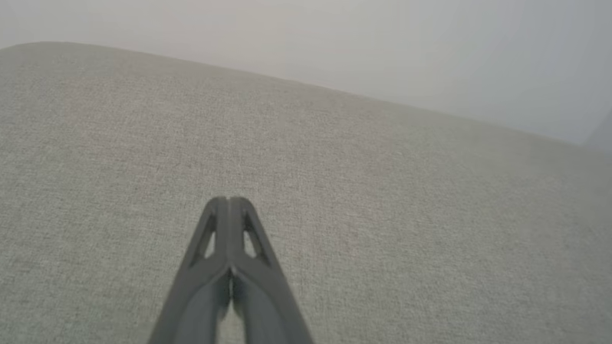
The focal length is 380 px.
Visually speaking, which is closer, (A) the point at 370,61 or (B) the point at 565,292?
(B) the point at 565,292

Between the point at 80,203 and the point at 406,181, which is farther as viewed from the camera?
the point at 406,181

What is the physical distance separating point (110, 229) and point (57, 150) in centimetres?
9.0

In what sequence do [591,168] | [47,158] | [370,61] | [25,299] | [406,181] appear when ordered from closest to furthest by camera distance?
1. [25,299]
2. [47,158]
3. [406,181]
4. [591,168]
5. [370,61]

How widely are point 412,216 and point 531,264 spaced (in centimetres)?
8.8

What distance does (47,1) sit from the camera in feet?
1.695

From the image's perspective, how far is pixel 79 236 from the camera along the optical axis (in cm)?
20.9

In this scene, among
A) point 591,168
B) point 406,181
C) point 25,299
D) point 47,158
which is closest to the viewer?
point 25,299

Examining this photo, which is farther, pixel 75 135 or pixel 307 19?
pixel 307 19

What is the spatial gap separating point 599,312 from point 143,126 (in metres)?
0.361

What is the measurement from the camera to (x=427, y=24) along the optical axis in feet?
2.088

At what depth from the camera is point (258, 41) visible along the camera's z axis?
0.611 m

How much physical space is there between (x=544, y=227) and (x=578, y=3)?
506 mm

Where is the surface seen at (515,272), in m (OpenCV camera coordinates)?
(0.144, 0.070, 0.296)

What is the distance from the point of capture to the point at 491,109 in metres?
0.758

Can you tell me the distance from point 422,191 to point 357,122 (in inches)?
4.10

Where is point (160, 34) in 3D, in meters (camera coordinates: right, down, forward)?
(-0.236, -0.227, 0.577)

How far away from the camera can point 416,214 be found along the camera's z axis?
309 mm

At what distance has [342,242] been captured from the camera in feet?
0.877

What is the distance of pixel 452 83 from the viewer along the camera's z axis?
2.330ft

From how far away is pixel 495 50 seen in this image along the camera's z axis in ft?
2.245

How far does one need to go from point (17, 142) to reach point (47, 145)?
0.022m

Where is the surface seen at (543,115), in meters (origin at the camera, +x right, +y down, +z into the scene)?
(0.439, -0.108, 0.783)
